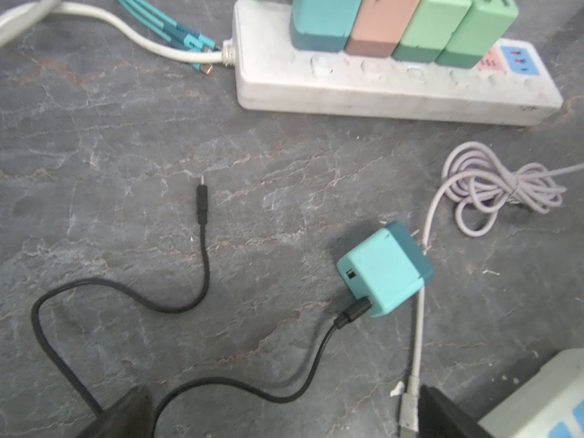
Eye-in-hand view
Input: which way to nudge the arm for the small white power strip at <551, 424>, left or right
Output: right
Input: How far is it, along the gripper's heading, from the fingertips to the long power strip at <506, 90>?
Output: ~21.7 cm
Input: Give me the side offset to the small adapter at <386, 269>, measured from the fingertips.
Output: 6.3 cm right
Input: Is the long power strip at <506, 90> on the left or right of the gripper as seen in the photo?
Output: right
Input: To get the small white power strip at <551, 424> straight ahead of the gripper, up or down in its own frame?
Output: down
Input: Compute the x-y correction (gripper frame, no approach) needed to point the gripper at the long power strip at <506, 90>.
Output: 20.0 cm right, 8.1 cm up
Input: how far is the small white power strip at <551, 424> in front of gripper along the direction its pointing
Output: ~3.4 cm
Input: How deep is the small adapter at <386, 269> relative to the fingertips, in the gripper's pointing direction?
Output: ~8.3 cm
